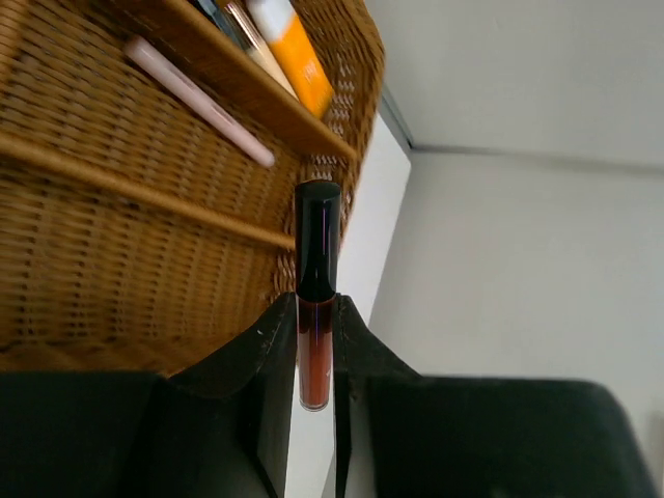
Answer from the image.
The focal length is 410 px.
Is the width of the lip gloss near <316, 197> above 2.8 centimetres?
No
